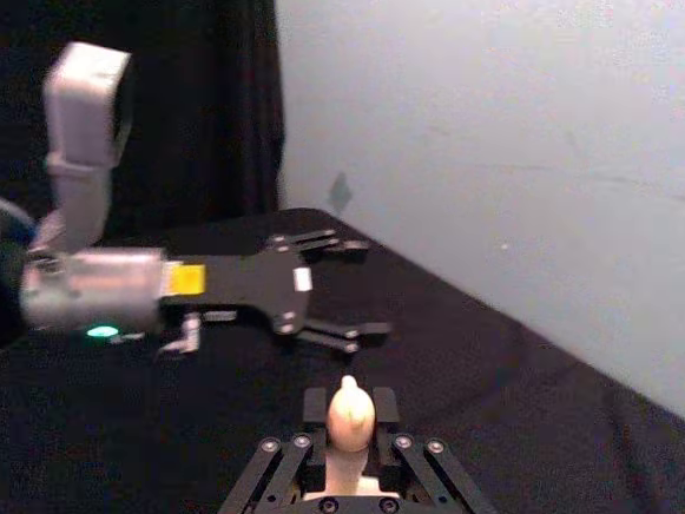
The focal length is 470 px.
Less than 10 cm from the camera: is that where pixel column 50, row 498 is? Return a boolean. False
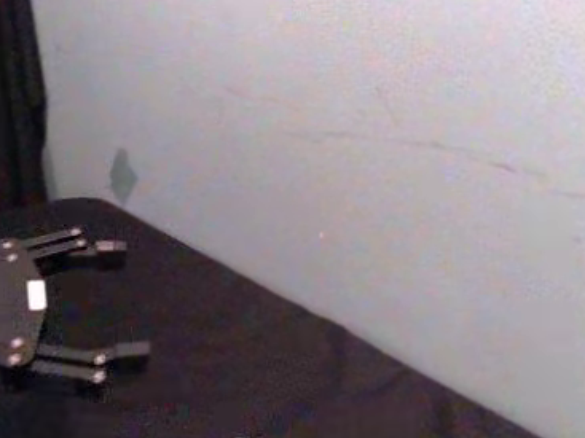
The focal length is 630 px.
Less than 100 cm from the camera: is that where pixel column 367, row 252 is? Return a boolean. True
